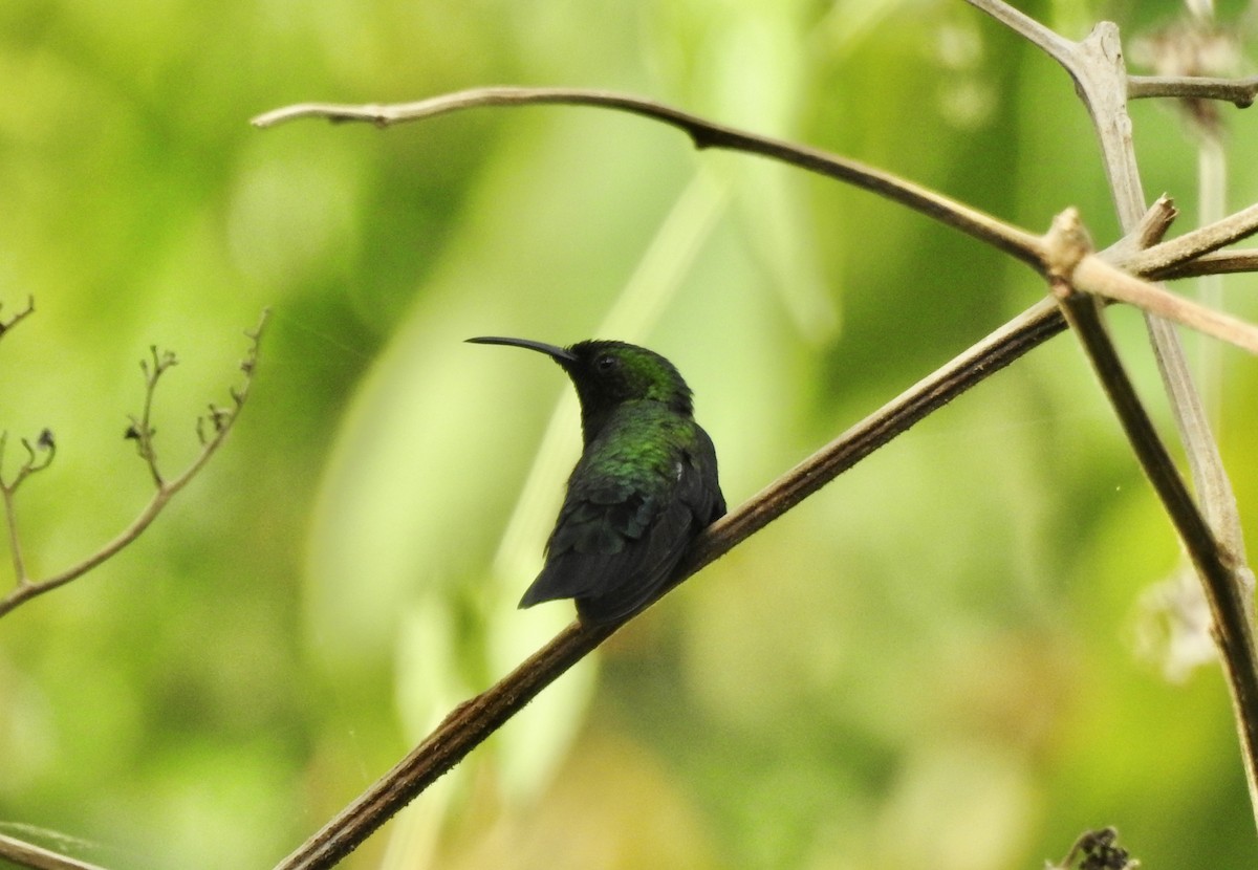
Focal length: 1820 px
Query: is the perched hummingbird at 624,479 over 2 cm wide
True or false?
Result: true
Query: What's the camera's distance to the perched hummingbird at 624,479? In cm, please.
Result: around 41.0 cm
